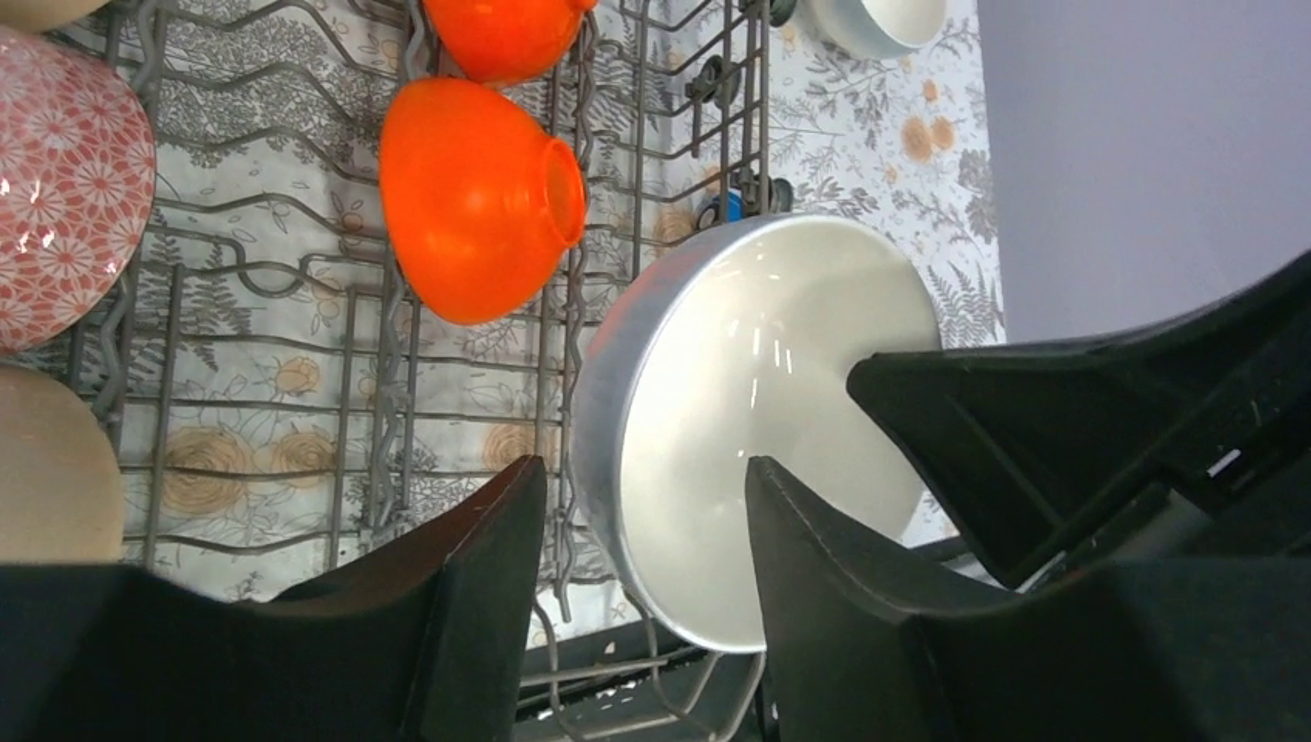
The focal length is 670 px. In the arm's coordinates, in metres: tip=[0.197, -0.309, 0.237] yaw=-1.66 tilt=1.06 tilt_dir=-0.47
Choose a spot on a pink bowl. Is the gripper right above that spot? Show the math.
Pink bowl: pixel (74, 124)
Where the gripper would land: (410, 442)
Error right in the picture ≈ -0.124 m
Error up in the picture ≈ 0.101 m
Picture right, in the arm's axes = (cos(yaw), sin(yaw)) = (cos(-1.66), sin(-1.66)) = (-0.089, -0.996)
Picture up, in the arm's axes = (-sin(yaw), cos(yaw)) = (0.996, -0.089)
Move = error right · picture right + error up · picture up = -0.124 · (-0.089, -0.996) + 0.101 · (0.996, -0.089) = (0.112, 0.115) m
Target = tip + move = (0.197, -0.309) + (0.112, 0.115) = (0.309, -0.194) m
Length of the move = √(0.112² + 0.115²) = 0.161 m
Lined up (within 0.02 m)? 0.161 ≥ 0.02, so no
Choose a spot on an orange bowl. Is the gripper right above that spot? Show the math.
Orange bowl: pixel (484, 209)
Where the gripper would land: (410, 442)
Error right in the picture ≈ 0.005 m
Error up in the picture ≈ 0.096 m
Picture right, in the arm's axes = (cos(yaw), sin(yaw)) = (cos(-1.66), sin(-1.66)) = (-0.089, -0.996)
Picture up, in the arm's axes = (-sin(yaw), cos(yaw)) = (0.996, -0.089)
Move = error right · picture right + error up · picture up = 0.005 · (-0.089, -0.996) + 0.096 · (0.996, -0.089) = (0.095, -0.014) m
Target = tip + move = (0.197, -0.309) + (0.095, -0.014) = (0.292, -0.323) m
Length of the move = √(0.095² + (-0.014)²) = 0.096 m
Lined up (within 0.02 m)? 0.096 ≥ 0.02, so no
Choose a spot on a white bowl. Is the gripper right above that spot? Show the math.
White bowl: pixel (735, 336)
Where the gripper would land: (410, 442)
Error right in the picture ≈ 0.057 m
Error up in the picture ≈ 0.037 m
Picture right, in the arm's axes = (cos(yaw), sin(yaw)) = (cos(-1.66), sin(-1.66)) = (-0.089, -0.996)
Picture up, in the arm's axes = (-sin(yaw), cos(yaw)) = (0.996, -0.089)
Move = error right · picture right + error up · picture up = 0.057 · (-0.089, -0.996) + 0.037 · (0.996, -0.089) = (0.032, -0.060) m
Target = tip + move = (0.197, -0.309) + (0.032, -0.060) = (0.229, -0.369) m
Length of the move = √(0.032² + (-0.060)²) = 0.068 m
Lined up (within 0.02 m)? 0.068 ≥ 0.02, so no
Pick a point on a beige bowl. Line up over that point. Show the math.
Beige bowl: pixel (61, 479)
Where the gripper would land: (410, 442)
Error right in the picture ≈ -0.123 m
Error up in the picture ≈ -0.009 m
Picture right, in the arm's axes = (cos(yaw), sin(yaw)) = (cos(-1.66), sin(-1.66)) = (-0.089, -0.996)
Picture up, in the arm's axes = (-sin(yaw), cos(yaw)) = (0.996, -0.089)
Move = error right · picture right + error up · picture up = -0.123 · (-0.089, -0.996) + (-0.009) · (0.996, -0.089) = (0.002, 0.123) m
Target = tip + move = (0.197, -0.309) + (0.002, 0.123) = (0.199, -0.186) m
Length of the move = √(0.002² + 0.123²) = 0.123 m
Already lined up (within 0.02 m)? 0.123 ≥ 0.02, so no
